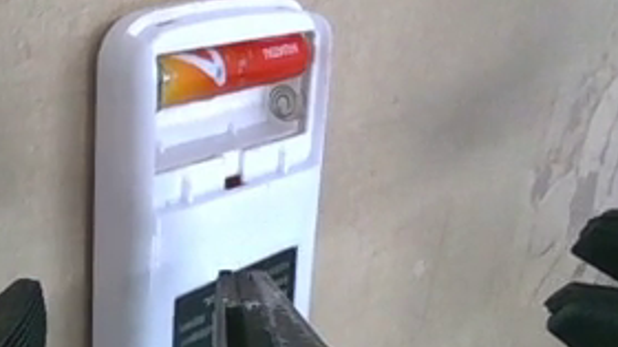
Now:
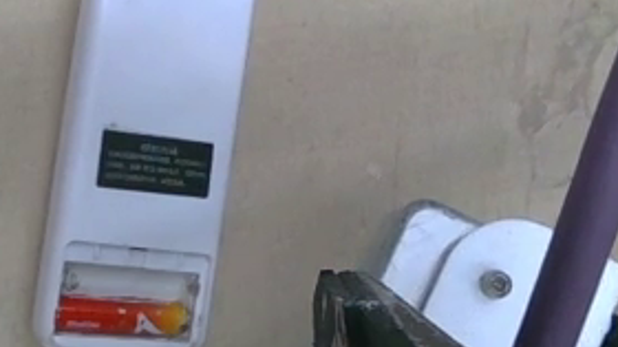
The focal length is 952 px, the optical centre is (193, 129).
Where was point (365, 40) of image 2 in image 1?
[441, 115]
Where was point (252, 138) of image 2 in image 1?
[328, 251]
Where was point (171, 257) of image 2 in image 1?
out of view
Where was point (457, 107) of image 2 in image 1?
[493, 182]
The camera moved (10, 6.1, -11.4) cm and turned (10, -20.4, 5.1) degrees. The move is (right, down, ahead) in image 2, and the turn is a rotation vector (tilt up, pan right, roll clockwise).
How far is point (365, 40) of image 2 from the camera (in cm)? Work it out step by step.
Match in image 1: (441, 115)
Lens distortion: small
Corrected for the turn = (441, 115) rotated by (-10, 20.4, -5.1) degrees = (871, 253)
Shift in x = 871 − 365 = 506 px
Pixels from centre = 871 − 193 = 678 px
Depth = (focal length × move right − pixels from centre × move ahead) / shift = (952 × 10 − 678 × (-11.4)) / 506 = (9520 − (-7729.2)) / 506 = 17249.2 / 506 = 34.1 cm
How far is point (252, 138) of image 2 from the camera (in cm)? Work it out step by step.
Match in image 1: (328, 251)
Lens distortion: small
Corrected for the turn = (328, 251) rotated by (-10, 20.4, -5.1) degrees = (745, 424)
Shift in x = 745 − 252 = 493 px
Pixels from centre = 745 − 193 = 552 px
Depth = (focal length × move right − pixels from centre × move ahead) / shift = (952 × 10 − 552 × (-11.4)) / 493 = (9520 − (-6292.8)) / 493 = 15812.8 / 493 = 32.1 cm
